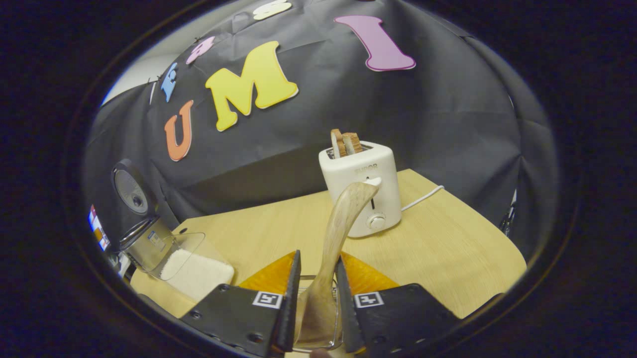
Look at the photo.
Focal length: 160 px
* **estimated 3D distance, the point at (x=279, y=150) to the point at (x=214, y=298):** 518 millimeters
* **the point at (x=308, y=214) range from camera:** 464 millimeters
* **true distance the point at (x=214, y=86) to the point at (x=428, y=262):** 912 millimeters
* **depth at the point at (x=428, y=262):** 191 millimeters
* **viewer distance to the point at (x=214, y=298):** 55 millimeters
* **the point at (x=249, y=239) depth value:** 419 millimeters
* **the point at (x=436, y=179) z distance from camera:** 446 millimeters
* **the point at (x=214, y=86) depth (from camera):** 441 millimeters
